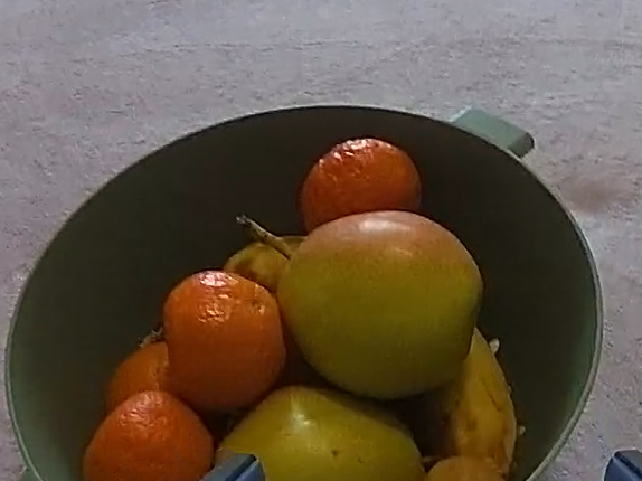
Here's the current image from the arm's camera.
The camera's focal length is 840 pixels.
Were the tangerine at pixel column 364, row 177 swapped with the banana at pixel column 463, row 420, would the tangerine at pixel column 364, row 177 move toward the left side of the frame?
no
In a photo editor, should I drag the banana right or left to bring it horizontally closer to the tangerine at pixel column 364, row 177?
left
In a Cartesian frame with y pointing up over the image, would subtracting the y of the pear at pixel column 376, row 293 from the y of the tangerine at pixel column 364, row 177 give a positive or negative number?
positive
